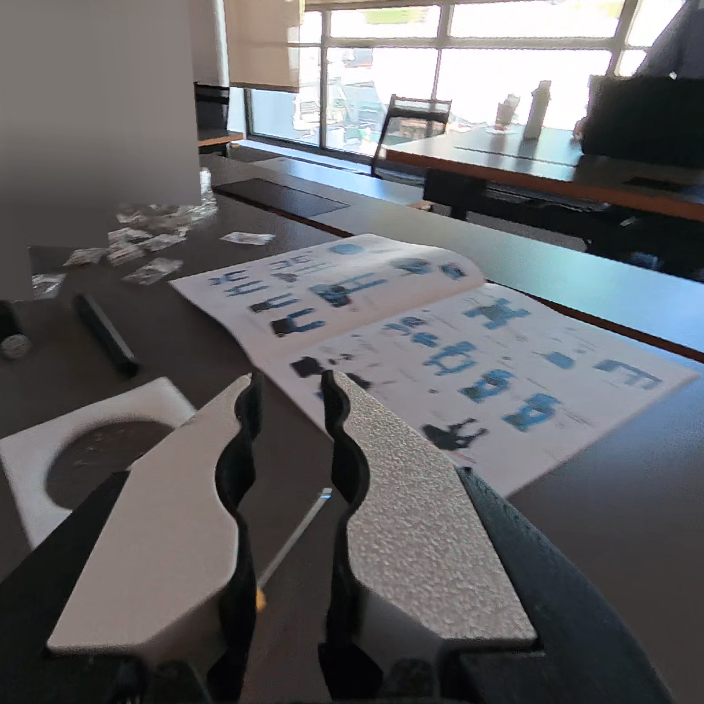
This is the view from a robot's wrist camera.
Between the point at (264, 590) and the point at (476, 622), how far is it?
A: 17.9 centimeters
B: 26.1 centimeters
A
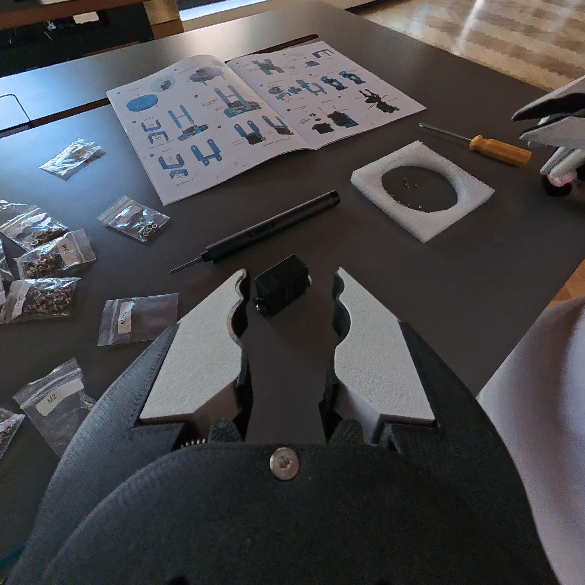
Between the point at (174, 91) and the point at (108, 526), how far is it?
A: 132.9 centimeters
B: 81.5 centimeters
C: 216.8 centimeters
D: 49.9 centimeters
D
